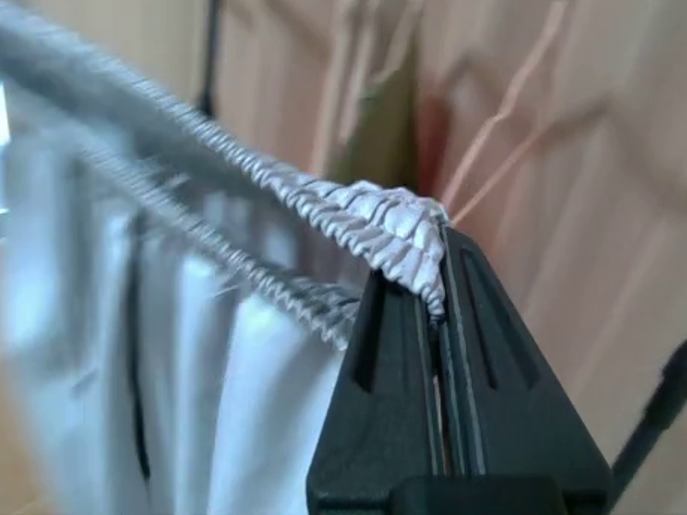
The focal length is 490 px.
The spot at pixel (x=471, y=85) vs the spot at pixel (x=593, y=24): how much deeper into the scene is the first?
7.9cm.
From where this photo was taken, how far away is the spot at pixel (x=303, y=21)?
68.8cm.
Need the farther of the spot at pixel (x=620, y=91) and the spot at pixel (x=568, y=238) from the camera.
The spot at pixel (x=568, y=238).
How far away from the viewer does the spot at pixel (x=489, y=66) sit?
57.6cm.
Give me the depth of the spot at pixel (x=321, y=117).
74.1cm.
